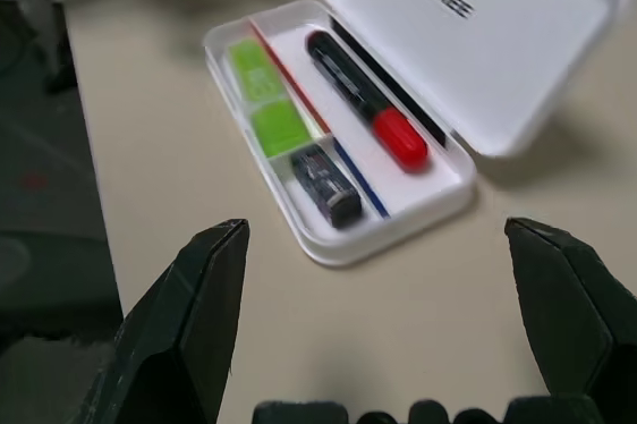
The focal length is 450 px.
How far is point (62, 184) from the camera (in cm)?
129.9
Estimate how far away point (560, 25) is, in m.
0.181
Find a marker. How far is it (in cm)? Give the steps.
Pixel: (374, 108)
Opposite edges: (356, 110), (379, 91)
Apparent size = √((379 − 356)² + (110 − 91)²) = 30 px
Real size ≈ 1.6 cm
Depth = focal length × real size / apparent size = 450 × 1.6 / 30 = 24.0 cm
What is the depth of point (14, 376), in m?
0.999
